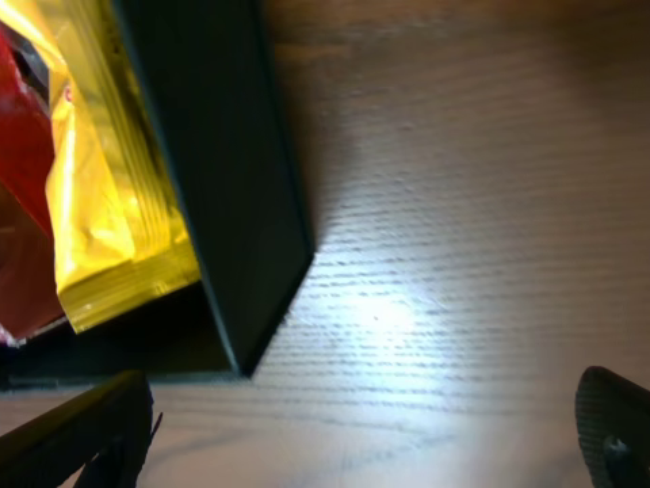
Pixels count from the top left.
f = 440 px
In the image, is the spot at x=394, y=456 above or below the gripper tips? The spot at x=394, y=456 appears below the gripper tips in the image.
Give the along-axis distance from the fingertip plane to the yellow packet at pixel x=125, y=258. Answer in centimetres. It's 3.6 centimetres.
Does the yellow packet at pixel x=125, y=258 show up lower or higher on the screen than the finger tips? In the image, the yellow packet at pixel x=125, y=258 appears higher than the finger tips.
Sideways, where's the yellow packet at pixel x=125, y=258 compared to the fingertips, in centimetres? Something like 6.5 centimetres to the left.
